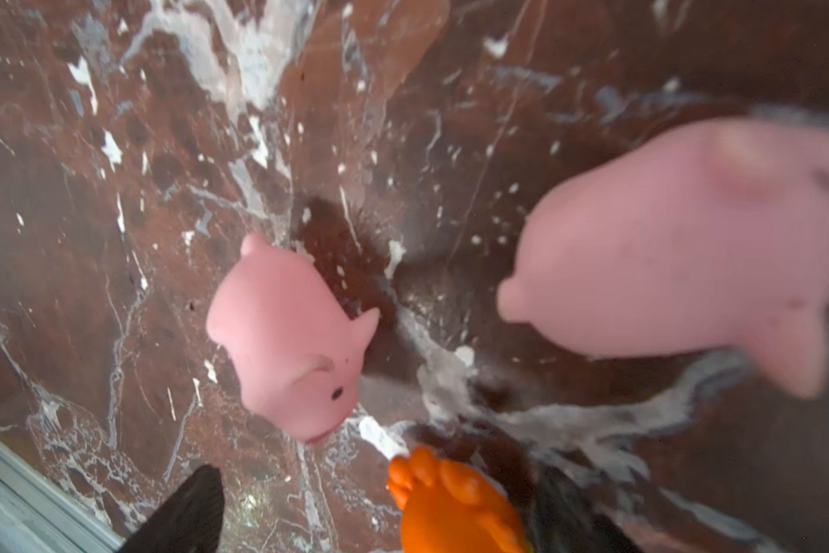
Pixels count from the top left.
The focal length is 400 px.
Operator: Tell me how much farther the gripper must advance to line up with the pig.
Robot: approximately 1.1 centimetres
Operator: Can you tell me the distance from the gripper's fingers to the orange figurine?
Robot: approximately 2.3 centimetres
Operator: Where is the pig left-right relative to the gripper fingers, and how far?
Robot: 1.7 centimetres to the left
